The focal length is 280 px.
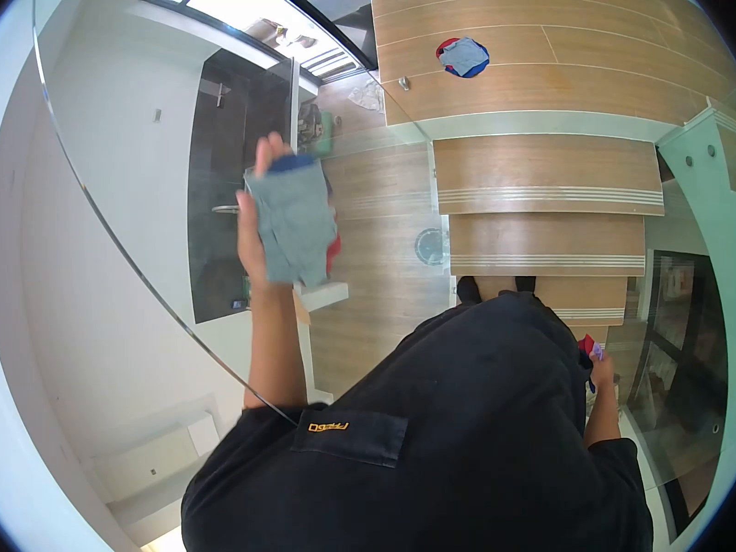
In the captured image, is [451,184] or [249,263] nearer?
[249,263]

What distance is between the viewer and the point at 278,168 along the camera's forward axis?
0.285 m

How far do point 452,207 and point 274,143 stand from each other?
2.552ft

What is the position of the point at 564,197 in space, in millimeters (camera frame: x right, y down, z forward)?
(644, -250, 734)

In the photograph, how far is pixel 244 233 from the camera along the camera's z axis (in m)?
0.260

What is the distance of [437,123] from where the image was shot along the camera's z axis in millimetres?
864

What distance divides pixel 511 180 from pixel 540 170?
0.373 feet

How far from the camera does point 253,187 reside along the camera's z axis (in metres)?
0.261

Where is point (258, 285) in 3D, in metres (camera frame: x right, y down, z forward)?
(-0.116, 0.011, 0.286)

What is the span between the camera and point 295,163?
308mm

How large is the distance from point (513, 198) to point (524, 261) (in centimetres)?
29.7

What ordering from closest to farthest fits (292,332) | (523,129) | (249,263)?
1. (249,263)
2. (292,332)
3. (523,129)

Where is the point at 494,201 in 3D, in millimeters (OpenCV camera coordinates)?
(423, -246, 854)

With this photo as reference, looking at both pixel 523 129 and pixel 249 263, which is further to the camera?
pixel 523 129

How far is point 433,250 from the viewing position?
219.2 cm

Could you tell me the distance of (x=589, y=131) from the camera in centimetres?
63.5

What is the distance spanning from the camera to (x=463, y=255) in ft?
3.741

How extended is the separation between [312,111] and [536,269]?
7.798 feet

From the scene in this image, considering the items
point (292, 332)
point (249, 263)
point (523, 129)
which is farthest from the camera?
point (523, 129)

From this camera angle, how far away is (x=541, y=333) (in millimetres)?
364

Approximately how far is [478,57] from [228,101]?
2290 mm

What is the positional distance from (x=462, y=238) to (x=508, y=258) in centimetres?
20.7
